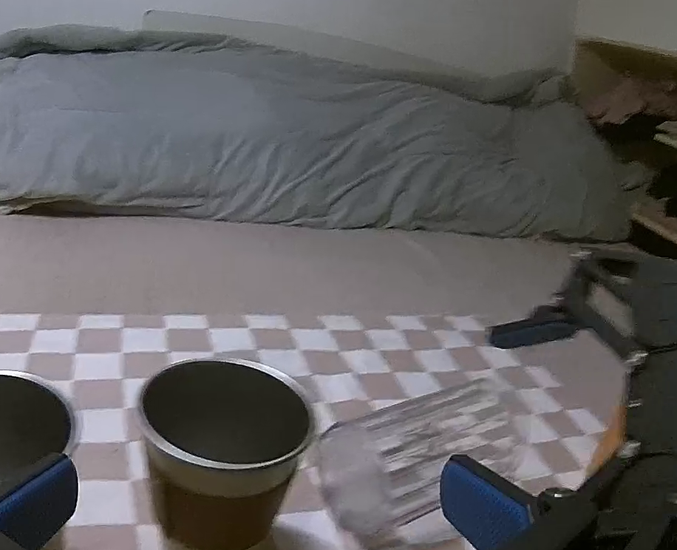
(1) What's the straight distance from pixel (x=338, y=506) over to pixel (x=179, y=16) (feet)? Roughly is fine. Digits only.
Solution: 4
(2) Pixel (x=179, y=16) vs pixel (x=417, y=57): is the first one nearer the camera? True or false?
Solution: true
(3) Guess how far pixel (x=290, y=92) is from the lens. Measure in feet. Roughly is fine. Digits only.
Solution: 4
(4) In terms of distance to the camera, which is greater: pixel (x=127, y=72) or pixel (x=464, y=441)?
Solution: pixel (x=127, y=72)
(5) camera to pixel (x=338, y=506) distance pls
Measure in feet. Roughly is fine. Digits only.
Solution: 1
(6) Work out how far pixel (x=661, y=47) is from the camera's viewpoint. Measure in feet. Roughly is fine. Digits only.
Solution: 5
